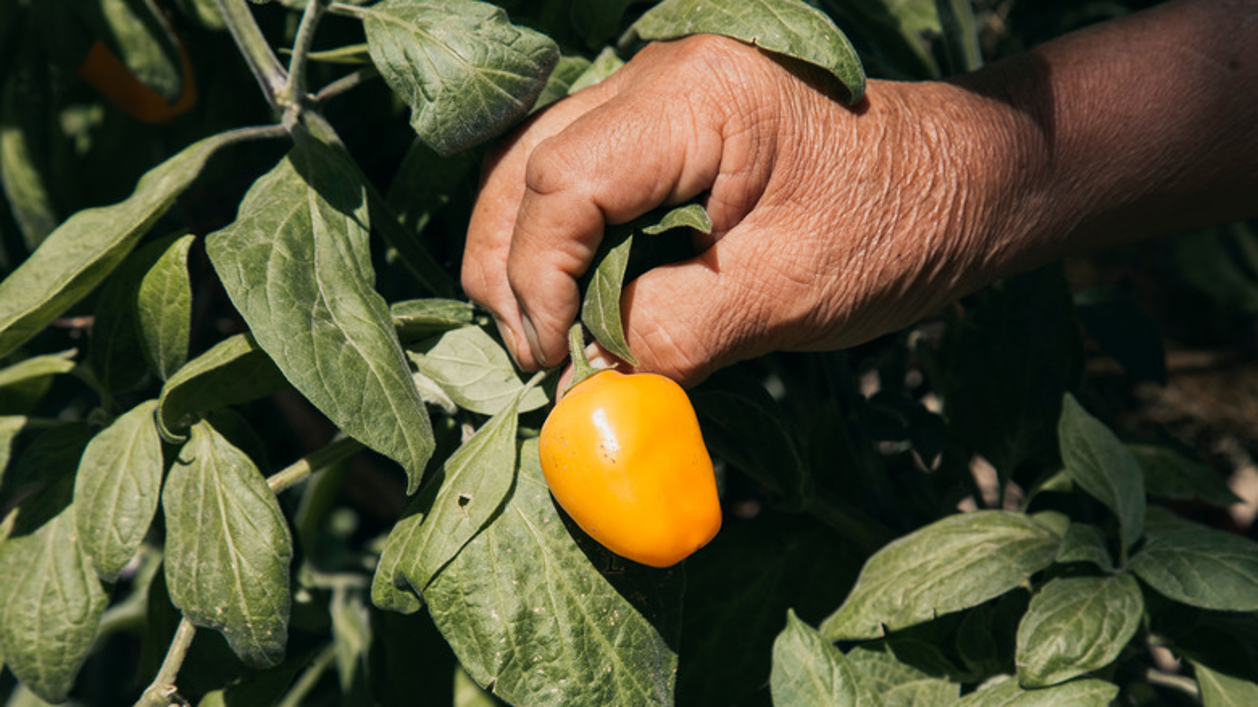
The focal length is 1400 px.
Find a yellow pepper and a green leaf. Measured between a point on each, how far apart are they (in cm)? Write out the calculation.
Yellow pepper: pixel (633, 467), depth ≈ 27.3 cm
Green leaf: pixel (324, 301), depth ≈ 29.4 cm
Difference in the image plane ≈ 7.3 cm
Depth difference = 29.4 − 27.3 = 2.1 cm
Total distance = √(difference in the image plane² + depth difference²) = √(7.3² + 2.1²) = 7.6 cm
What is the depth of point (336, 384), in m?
0.280
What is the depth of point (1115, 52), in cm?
34.7
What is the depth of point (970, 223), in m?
0.325
